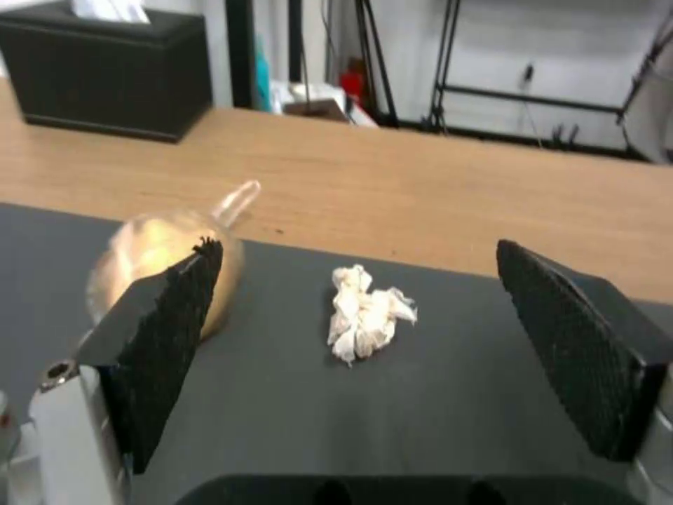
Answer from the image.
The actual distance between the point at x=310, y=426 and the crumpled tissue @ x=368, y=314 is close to 6.6 cm.
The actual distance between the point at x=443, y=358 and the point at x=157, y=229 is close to 19.7 cm.
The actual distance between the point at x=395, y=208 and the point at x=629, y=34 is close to 306.6 cm.
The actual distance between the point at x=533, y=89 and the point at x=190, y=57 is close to 286.1 cm.
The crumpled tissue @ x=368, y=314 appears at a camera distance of 23.2 cm.
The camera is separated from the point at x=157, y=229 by 20.7 cm.
